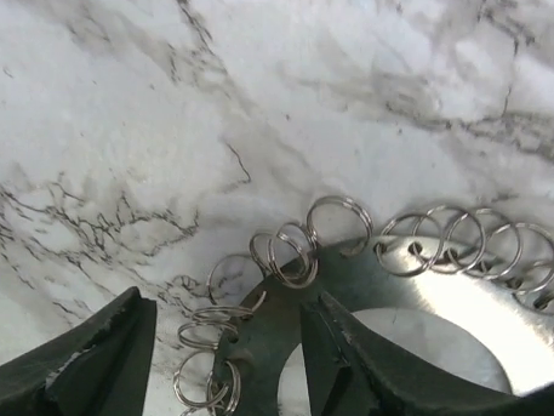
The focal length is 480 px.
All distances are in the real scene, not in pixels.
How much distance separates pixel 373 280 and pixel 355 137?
5.1 centimetres

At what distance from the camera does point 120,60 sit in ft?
0.521

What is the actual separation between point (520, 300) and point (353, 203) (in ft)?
0.221

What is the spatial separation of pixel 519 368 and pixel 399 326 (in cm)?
4.6

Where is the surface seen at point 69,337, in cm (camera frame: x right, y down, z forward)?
(-4.5, 2.8, 9.9)

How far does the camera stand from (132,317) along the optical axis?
12.0cm

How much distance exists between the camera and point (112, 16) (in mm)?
156

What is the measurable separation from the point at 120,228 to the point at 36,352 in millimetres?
88

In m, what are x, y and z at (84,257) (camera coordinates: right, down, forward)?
(-0.075, 0.019, 0.180)

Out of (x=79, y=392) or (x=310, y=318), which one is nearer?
(x=79, y=392)

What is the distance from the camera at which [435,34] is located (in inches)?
5.82

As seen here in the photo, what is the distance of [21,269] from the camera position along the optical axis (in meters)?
0.185

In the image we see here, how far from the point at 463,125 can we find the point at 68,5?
133mm

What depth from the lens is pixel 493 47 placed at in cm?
14.7

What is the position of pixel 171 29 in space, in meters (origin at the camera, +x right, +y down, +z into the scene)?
(-0.034, -0.057, 0.155)

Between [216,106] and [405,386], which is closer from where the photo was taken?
[405,386]

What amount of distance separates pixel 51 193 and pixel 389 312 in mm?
133

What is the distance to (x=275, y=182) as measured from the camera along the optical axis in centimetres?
16.5

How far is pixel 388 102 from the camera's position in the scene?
0.506 feet

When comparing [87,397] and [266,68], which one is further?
[266,68]

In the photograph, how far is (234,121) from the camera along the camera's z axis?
16.1 cm
